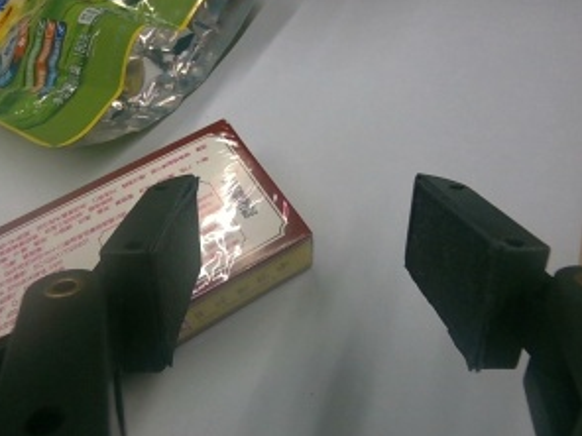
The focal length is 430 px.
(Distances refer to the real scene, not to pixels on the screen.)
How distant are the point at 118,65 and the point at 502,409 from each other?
0.178 m

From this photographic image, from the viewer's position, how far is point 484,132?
181mm

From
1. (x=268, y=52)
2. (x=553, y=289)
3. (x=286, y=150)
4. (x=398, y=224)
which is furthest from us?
(x=268, y=52)

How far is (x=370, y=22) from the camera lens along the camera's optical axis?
8.85 inches

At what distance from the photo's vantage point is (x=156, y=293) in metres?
0.073

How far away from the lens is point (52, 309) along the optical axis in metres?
0.065

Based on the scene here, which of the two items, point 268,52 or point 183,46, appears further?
point 268,52

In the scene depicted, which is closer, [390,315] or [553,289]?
[553,289]

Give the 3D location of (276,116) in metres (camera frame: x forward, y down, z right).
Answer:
(0.192, -0.045, -0.007)

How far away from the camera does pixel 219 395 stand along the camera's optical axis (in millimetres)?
130

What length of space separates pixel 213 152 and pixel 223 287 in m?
0.051

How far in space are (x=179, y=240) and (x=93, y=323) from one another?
0.029m

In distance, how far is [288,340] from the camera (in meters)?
0.138

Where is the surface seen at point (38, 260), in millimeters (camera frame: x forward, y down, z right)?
(130, 13, -79)

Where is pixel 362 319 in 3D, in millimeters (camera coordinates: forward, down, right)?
(140, 33, 23)

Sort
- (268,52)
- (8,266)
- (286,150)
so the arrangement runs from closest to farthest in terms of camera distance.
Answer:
(8,266) → (286,150) → (268,52)

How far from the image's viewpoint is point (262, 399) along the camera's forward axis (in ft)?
0.422

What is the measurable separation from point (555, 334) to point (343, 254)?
0.089 m

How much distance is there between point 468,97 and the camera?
0.630 feet

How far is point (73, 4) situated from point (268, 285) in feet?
0.483

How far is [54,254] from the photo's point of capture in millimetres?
131

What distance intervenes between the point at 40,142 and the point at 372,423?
0.152 meters

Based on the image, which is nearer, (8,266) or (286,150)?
(8,266)
